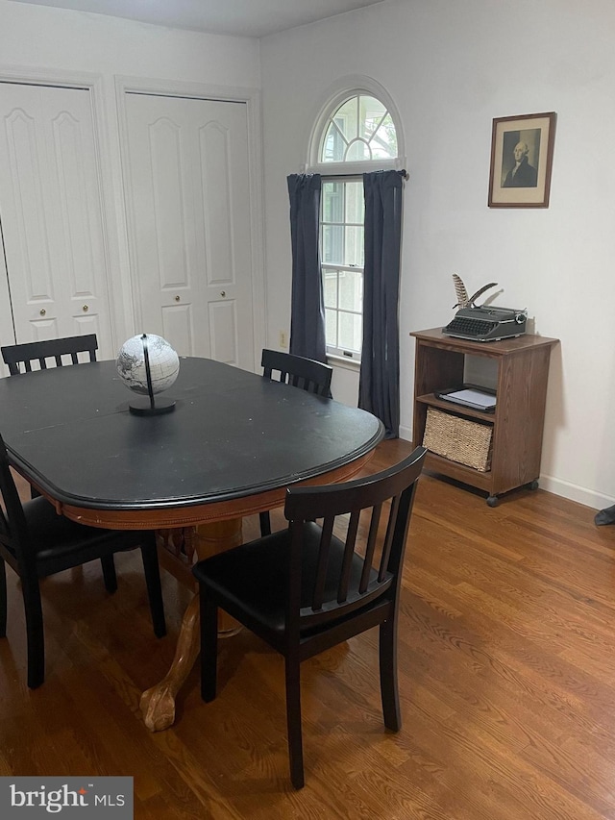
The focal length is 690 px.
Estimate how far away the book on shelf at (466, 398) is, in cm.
359.2
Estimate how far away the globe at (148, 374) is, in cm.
239.5
